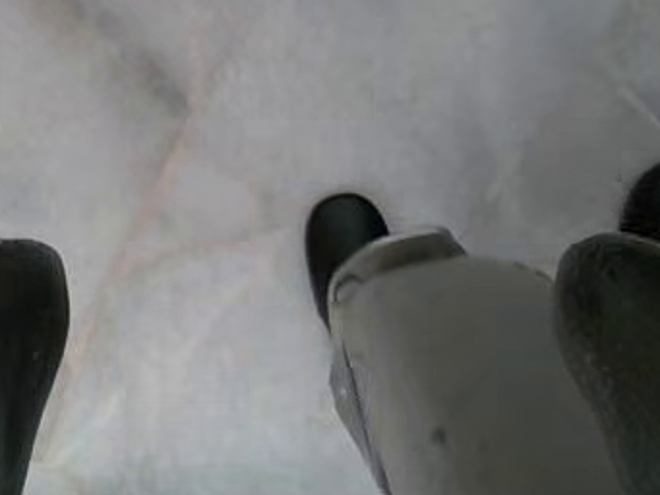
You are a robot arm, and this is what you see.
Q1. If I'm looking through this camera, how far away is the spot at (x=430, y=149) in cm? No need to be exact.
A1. 65

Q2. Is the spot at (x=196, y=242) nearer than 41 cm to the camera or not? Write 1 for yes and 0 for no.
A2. 0

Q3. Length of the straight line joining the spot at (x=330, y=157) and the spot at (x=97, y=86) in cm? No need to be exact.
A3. 21

